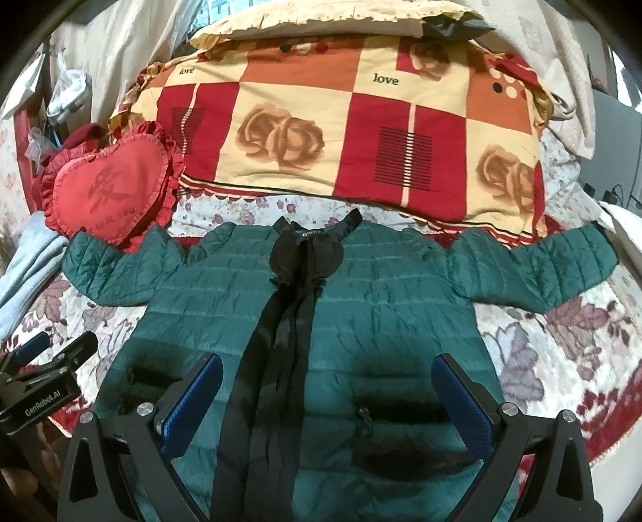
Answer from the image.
Prompt: What is the distance between the camera and the checked quilt seen at [341, 133]?
Response: 446 mm.

Prompt: How far away does the jacket seen at [361, 289] sit from the point where this was shot?
Response: 311 mm.

Prompt: depth of the black zipper strip seen at [281, 341]
Response: 246 mm.

Prompt: Measure the jacket seen at [361, 289] to the black zipper strip seen at [281, 341], straight line.
Response: 123 mm.

Prompt: What's the depth of the point at [517, 245] in this frame?
Response: 406 mm.

Prompt: What distance is the point at [441, 174] from the camera at?
Response: 441 mm.

Prompt: How far are the checked quilt seen at [341, 133] and the point at [278, 369] from each other?
Response: 463 mm.

